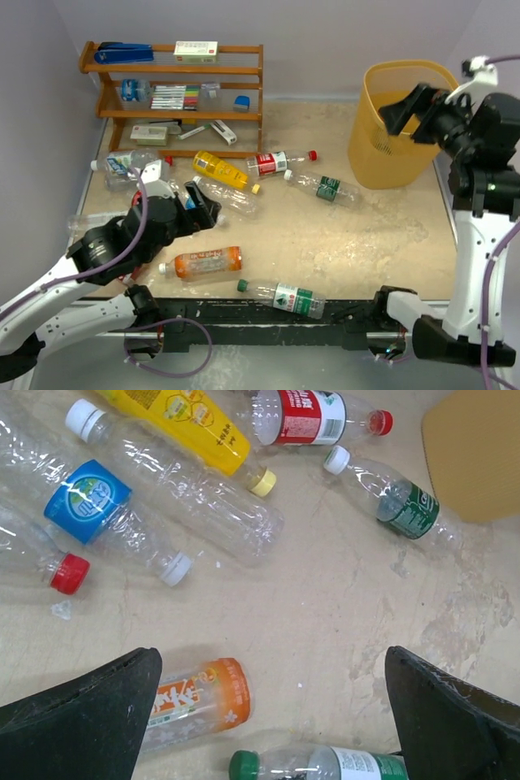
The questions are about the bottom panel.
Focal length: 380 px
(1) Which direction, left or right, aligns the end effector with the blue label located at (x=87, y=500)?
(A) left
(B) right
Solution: A
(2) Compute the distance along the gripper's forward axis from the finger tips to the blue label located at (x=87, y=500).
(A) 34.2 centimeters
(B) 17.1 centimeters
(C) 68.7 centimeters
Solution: B
